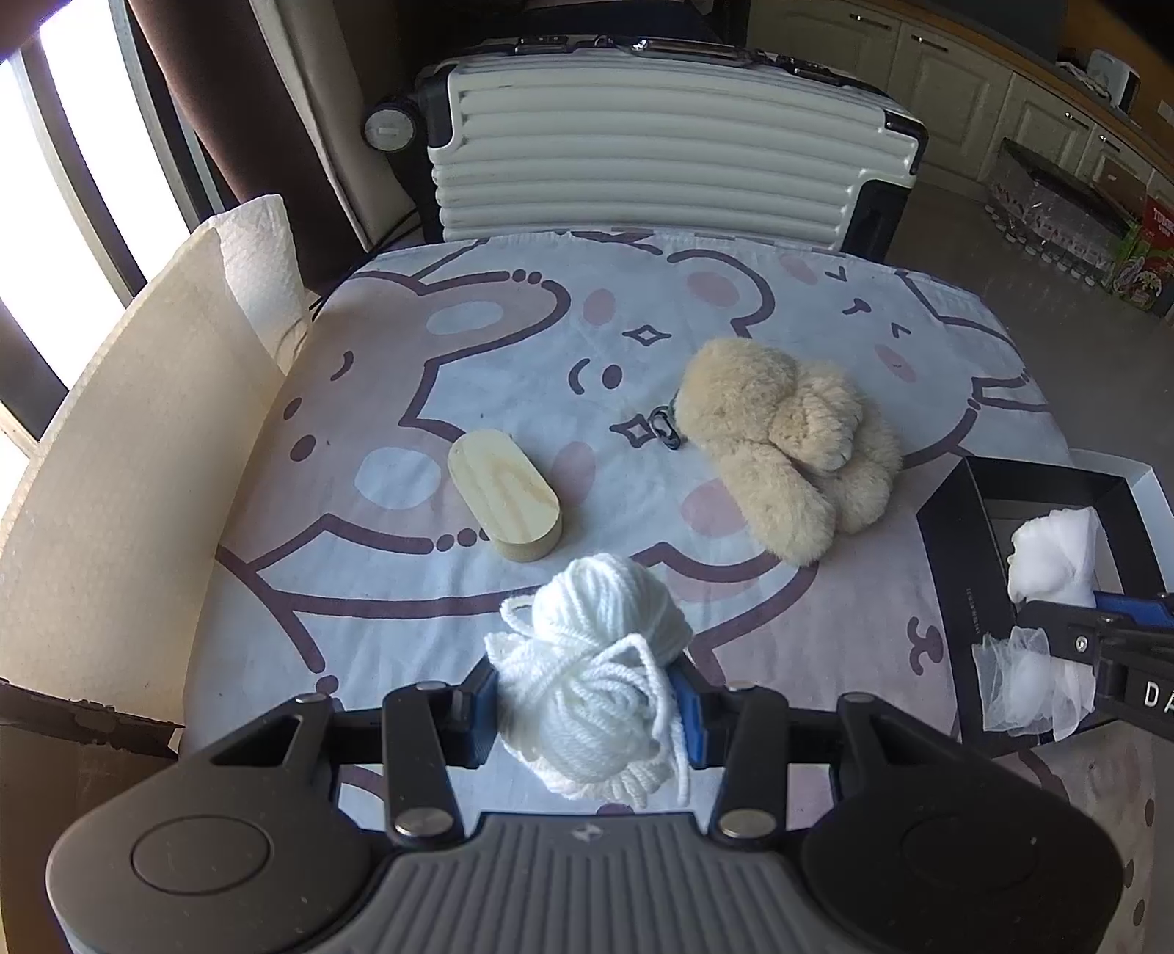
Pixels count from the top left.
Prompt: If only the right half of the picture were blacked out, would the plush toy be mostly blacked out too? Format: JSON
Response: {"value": "yes"}

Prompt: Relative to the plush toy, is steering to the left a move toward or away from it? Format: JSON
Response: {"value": "away from"}

